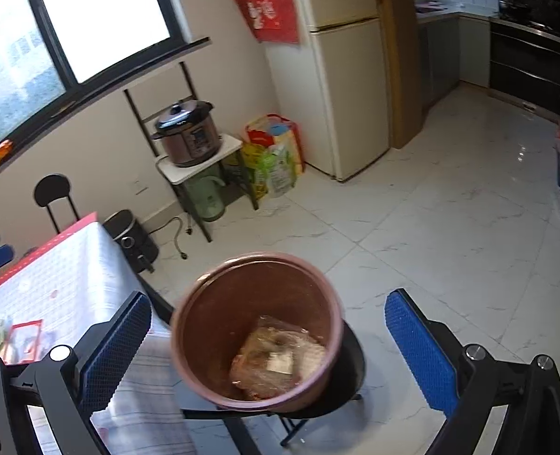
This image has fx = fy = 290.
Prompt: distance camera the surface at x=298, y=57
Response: around 4.0 ft

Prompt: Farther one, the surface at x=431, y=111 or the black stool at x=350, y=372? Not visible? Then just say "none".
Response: the surface at x=431, y=111

